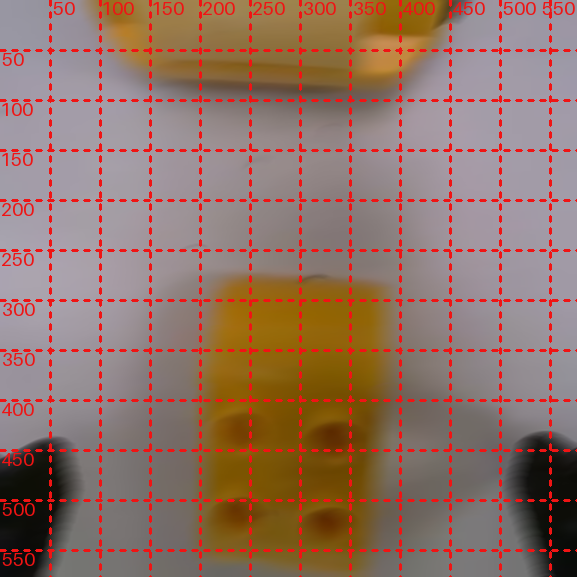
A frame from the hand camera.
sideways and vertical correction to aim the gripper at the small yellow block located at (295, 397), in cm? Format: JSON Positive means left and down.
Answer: {"left_cm": 0.0, "down_cm": -2.1}
